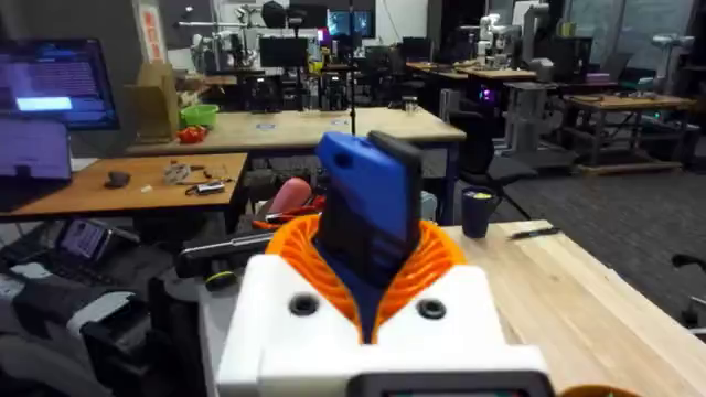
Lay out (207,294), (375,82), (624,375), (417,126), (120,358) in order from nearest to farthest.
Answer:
1. (207,294)
2. (120,358)
3. (624,375)
4. (417,126)
5. (375,82)

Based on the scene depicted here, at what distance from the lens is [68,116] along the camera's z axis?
5.487ft

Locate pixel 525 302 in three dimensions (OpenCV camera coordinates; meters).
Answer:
(0.292, 0.192, 0.702)

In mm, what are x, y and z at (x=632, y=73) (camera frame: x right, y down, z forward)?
(3100, -1350, 4543)

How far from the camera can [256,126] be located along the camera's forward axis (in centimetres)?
258.9

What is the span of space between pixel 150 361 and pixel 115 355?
1.34 inches

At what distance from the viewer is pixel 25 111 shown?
1.65 meters

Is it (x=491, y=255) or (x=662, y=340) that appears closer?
(x=662, y=340)

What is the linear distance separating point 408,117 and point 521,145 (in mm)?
1878

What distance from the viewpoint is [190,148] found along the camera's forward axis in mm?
2086

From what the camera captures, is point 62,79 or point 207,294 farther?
point 62,79

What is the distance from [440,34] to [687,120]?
3113 millimetres

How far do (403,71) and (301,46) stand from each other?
1.58m

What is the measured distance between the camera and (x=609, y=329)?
639 mm

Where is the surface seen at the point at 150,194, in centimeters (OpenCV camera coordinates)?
(-76.3, 0.7, 148.6)

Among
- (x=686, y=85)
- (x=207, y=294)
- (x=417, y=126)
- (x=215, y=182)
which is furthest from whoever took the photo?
(x=686, y=85)

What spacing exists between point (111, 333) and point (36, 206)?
134.3 centimetres

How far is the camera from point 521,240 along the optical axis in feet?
2.98

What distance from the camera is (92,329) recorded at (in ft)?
1.15

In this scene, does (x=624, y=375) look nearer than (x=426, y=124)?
Yes

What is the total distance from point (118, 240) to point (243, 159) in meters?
1.10

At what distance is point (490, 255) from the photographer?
0.85 m

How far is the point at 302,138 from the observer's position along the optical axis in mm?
2305
